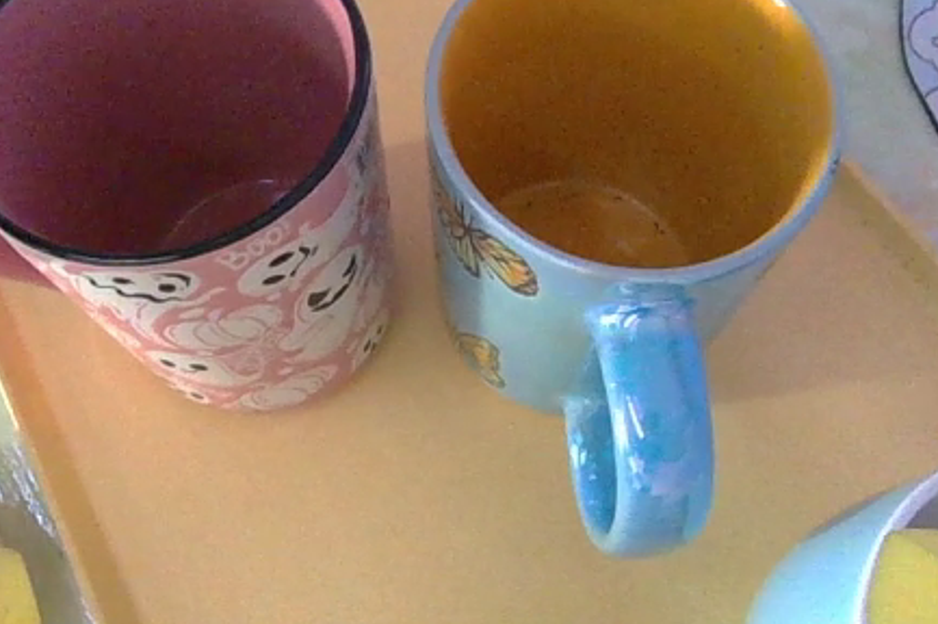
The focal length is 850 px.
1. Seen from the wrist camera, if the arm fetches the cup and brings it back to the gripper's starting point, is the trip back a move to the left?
no
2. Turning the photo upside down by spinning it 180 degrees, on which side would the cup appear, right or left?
right
